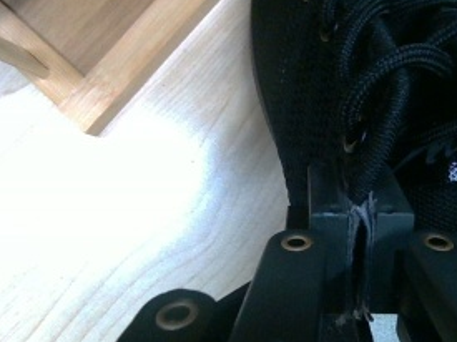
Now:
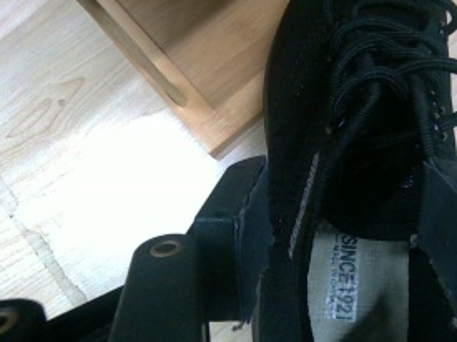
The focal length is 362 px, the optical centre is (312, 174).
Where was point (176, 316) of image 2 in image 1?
on the gripper
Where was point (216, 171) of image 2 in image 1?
[103, 151]
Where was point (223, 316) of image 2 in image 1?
on the gripper
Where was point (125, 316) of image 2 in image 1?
on the gripper
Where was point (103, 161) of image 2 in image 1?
out of view
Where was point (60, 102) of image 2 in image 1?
out of view
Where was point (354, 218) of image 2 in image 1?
moved
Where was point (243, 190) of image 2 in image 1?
on the gripper
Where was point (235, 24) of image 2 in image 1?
out of view
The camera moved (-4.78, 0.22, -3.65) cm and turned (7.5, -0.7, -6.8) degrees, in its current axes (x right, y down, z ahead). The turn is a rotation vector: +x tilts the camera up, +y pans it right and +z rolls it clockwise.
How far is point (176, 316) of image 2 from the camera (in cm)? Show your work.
Same point in image 1: it moves with the camera, so can't triangulate
Depth by eye ≈ 5.4 cm
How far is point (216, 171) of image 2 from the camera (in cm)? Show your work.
Same point in image 1: (103, 151)
Lens distortion: small
Corrected for the turn = (103, 151) rotated by (-7.5, 0.7, 6.8) degrees = (111, 174)
Shift in x = 111 − 216 = -105 px
Pixels from centre = 111 − 312 = -201 px
Depth = (focal length × move right − pixels from centre × move ahead) ÷ shift = (362 × (-4.78) − (-201) × (-3.65)) ÷ (-105) = (-1730.36 − 733.65) ÷ (-105) = -2464.01 ÷ (-105) = 23.5 cm
